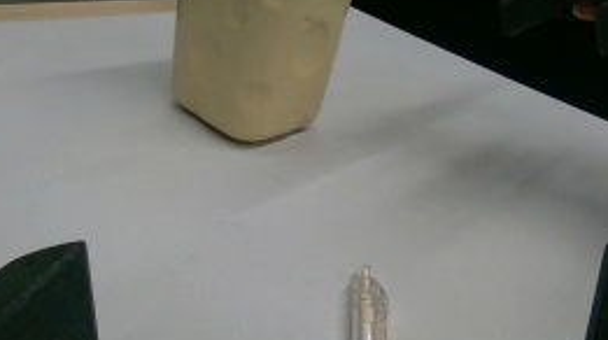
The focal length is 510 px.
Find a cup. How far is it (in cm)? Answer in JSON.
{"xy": [264, 8], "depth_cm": 26.7}
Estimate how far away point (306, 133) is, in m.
0.35
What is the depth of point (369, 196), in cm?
30.9
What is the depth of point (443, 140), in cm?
40.1
